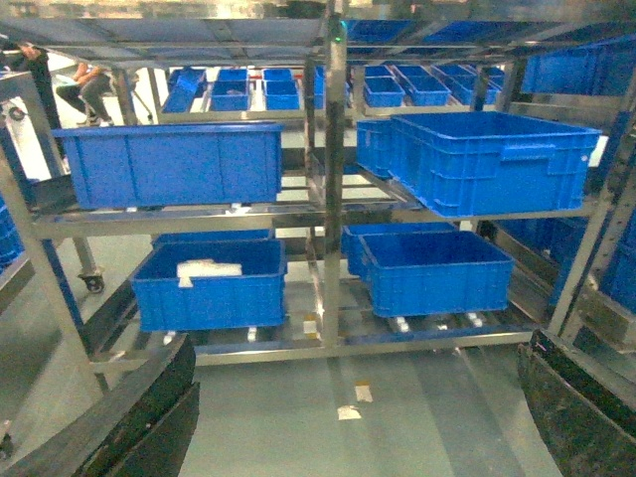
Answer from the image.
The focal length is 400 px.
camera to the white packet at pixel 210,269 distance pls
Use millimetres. Maybe 1124 mm.
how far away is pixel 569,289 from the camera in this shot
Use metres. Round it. Roughly 1.10 m.
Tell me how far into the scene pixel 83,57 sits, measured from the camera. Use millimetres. Its depth is about 1101 mm.
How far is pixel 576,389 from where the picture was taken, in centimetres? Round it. 8 cm, roughly.
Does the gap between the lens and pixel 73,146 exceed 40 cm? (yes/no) Yes
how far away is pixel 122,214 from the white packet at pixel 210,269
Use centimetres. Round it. It's about 30 cm.
